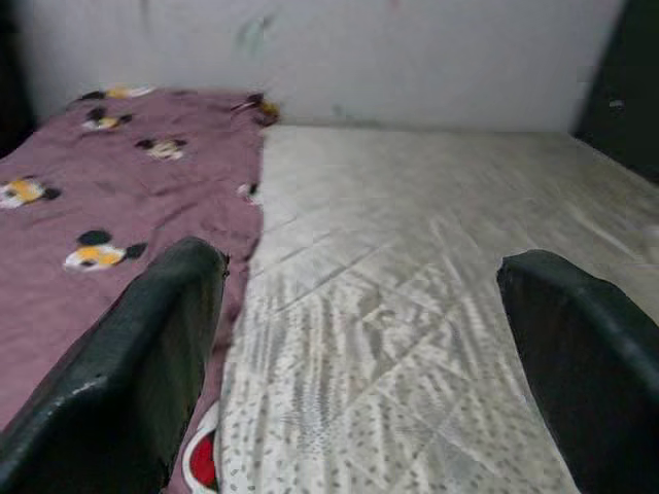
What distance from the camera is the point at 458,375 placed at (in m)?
0.58

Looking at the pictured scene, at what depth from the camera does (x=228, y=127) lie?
1.25 m

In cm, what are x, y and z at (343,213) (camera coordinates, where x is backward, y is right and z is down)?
(-93.8, 3.5, -6.7)

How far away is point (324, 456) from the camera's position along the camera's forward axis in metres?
0.48

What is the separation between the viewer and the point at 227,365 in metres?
0.57

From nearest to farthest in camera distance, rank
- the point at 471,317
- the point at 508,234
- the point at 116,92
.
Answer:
the point at 471,317 → the point at 508,234 → the point at 116,92

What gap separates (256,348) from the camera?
60.3 cm

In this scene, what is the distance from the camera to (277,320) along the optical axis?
2.141 feet

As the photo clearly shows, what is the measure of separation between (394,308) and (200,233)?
39.0cm

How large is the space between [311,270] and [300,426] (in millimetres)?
308

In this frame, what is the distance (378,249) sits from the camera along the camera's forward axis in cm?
82.9

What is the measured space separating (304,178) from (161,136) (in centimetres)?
42.5

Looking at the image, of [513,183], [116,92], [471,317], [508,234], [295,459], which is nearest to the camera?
[295,459]

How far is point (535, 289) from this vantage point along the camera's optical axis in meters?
0.09

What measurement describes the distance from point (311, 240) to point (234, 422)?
41.1 cm

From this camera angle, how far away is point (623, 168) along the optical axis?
1.26m

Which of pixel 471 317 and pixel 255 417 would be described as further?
pixel 471 317

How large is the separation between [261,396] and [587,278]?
51.3 cm

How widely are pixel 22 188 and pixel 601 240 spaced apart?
49.57 inches

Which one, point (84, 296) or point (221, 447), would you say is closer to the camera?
point (221, 447)

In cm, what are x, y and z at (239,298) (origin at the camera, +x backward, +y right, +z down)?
(-67.0, -13.9, 8.7)

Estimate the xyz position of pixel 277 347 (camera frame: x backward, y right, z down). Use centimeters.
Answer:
(-60.7, -7.2, 14.8)

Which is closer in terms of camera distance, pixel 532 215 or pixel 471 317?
pixel 471 317
